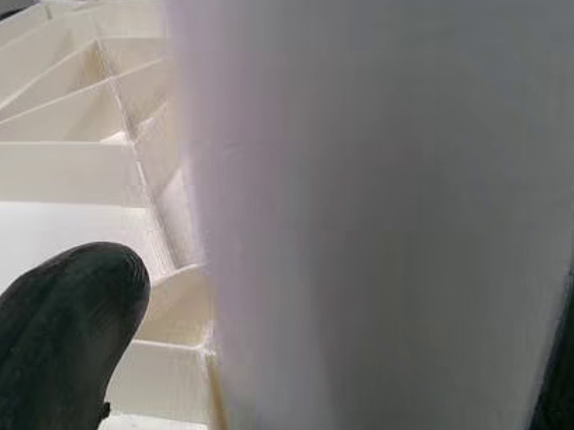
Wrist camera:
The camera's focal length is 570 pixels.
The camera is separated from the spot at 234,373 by 7.4cm.
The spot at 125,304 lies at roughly 8.7cm from the camera.
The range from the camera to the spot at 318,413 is 6.3cm.
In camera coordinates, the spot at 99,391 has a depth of 7.7cm.
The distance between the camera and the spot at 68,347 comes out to 6.9cm.
